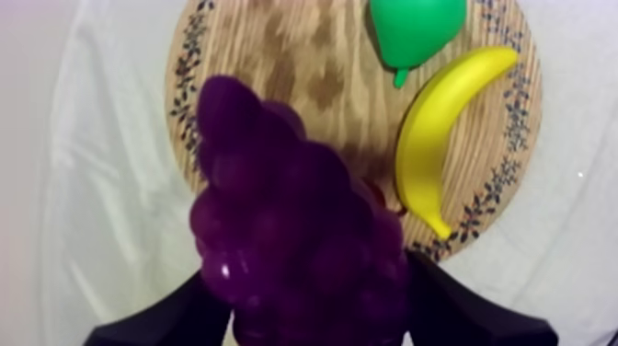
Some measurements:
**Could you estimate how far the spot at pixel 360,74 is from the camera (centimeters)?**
The spot at pixel 360,74 sits about 28.1 cm away.

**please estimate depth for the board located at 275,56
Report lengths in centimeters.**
Roughly 29.3 cm from the viewpoint.

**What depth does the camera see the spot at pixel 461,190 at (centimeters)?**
It's roughly 27.6 cm from the lens.

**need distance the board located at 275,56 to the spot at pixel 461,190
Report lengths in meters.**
My estimate is 0.194 m.

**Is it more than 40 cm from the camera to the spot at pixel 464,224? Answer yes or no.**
No.

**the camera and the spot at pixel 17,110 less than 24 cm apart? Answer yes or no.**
No.

